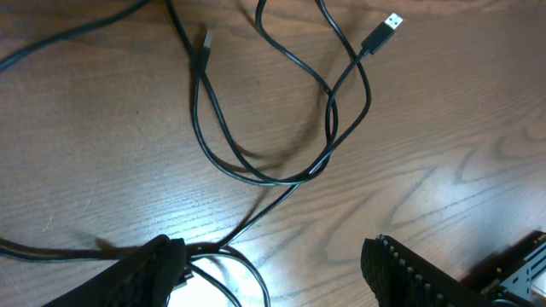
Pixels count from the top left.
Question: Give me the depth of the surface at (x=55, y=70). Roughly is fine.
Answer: about 18cm

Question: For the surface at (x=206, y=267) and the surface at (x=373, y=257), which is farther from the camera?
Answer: the surface at (x=206, y=267)

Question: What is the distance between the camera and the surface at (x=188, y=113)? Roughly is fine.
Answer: about 22cm

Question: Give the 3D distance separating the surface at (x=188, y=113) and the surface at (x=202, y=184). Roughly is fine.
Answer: about 6cm

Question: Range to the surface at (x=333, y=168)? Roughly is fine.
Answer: about 29cm

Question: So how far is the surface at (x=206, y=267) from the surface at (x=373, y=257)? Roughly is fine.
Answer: about 18cm

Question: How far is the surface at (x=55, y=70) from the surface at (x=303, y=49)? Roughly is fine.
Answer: about 19cm

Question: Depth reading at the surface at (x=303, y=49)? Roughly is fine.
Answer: about 26cm

